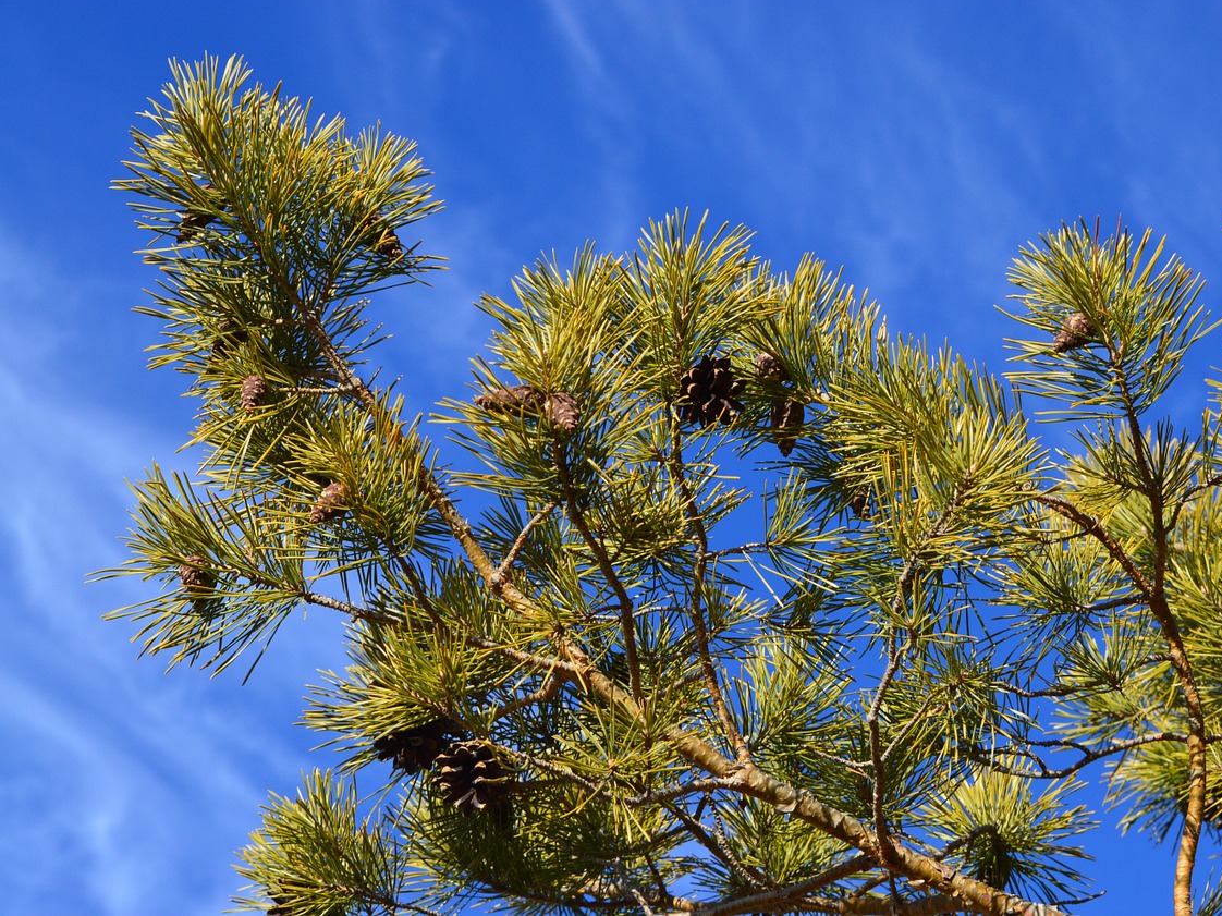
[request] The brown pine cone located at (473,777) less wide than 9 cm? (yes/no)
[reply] yes
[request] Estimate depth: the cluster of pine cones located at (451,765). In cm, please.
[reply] 105.9 cm.
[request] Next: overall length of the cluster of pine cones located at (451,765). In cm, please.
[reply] Roughly 7.8 cm at its longest.
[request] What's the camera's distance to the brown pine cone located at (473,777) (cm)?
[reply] The brown pine cone located at (473,777) sits about 106.4 cm away.
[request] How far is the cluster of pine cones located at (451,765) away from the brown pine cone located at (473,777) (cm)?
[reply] roughly 1.5 cm
